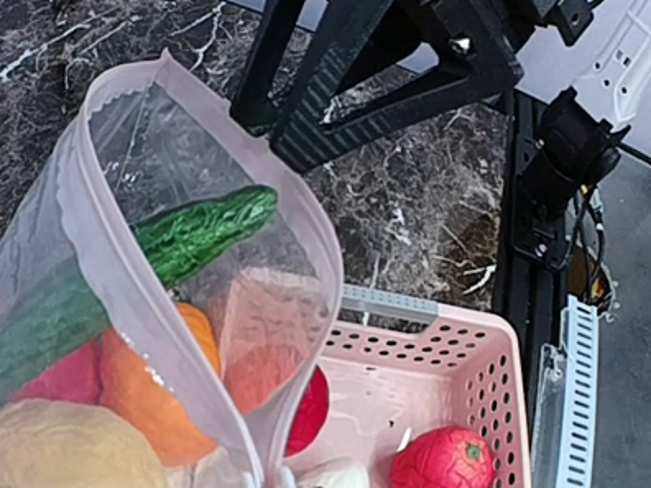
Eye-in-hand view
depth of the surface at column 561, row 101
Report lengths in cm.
51.5

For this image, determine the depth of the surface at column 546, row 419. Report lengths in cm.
45.4

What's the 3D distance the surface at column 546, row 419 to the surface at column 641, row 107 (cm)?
51.1

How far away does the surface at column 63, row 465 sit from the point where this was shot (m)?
0.172

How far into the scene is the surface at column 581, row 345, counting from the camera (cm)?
51.4

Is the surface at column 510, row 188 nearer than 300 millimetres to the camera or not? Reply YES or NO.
NO

